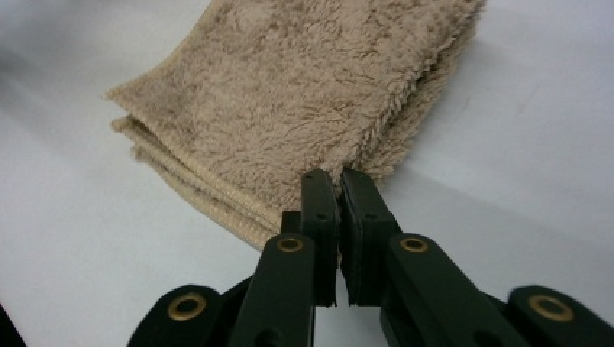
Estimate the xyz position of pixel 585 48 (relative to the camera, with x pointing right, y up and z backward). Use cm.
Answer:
(10.8, 4.8, -12.1)

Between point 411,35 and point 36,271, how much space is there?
196mm

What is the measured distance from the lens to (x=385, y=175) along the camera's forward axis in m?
0.106

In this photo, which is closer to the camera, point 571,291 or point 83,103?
point 571,291

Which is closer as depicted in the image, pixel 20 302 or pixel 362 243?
pixel 362 243

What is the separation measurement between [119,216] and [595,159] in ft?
0.641

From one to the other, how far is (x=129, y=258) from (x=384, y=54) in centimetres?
13.7

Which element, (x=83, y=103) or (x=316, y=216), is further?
(x=83, y=103)

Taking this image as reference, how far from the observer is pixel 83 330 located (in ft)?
0.435

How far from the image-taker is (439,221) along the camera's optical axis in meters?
0.111

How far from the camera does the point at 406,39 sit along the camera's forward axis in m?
0.102

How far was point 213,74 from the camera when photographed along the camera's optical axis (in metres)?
0.148

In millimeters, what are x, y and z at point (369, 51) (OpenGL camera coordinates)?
(23, 44, -114)

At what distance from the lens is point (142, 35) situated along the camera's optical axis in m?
0.207

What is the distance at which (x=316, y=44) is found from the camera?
0.131 meters

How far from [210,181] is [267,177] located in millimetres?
23

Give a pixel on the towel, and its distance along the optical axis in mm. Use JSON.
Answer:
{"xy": [290, 93], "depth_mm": 125}

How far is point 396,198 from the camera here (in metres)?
0.117
